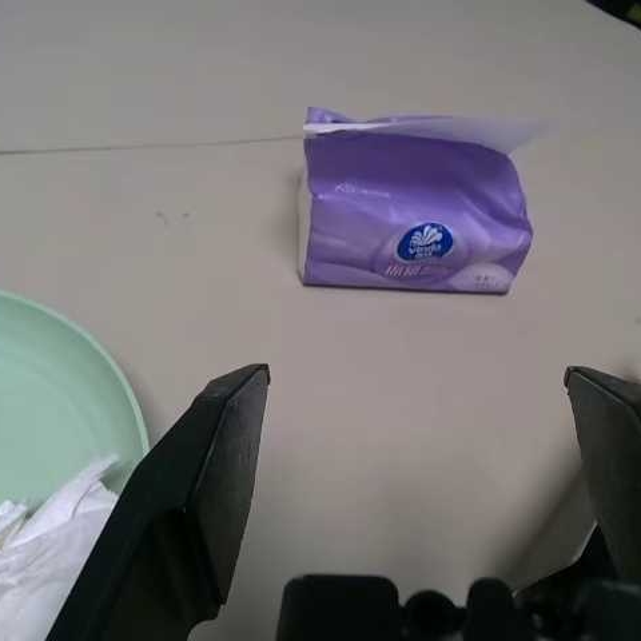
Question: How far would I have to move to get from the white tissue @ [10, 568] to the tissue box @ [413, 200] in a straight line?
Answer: 202 millimetres

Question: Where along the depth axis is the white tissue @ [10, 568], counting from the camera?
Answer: 129 millimetres

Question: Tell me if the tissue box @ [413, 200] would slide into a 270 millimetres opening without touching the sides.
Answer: yes

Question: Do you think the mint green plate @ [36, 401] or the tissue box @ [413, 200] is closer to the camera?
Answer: the mint green plate

